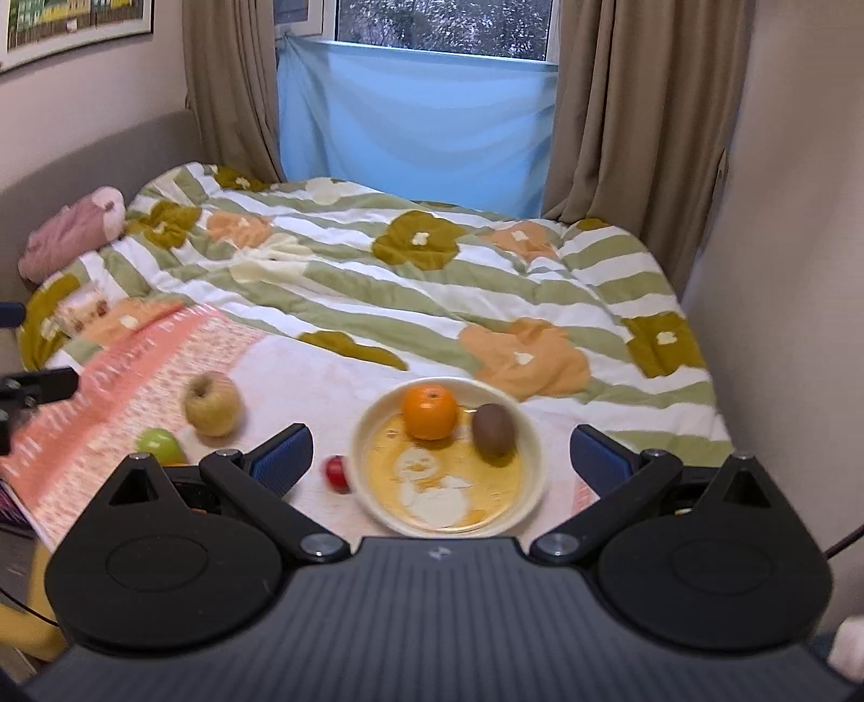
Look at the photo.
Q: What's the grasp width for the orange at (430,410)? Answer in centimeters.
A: 5.8
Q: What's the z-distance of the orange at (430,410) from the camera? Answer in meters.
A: 0.404
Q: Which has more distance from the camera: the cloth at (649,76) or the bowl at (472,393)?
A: cloth
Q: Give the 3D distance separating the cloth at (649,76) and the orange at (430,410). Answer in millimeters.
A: 1186
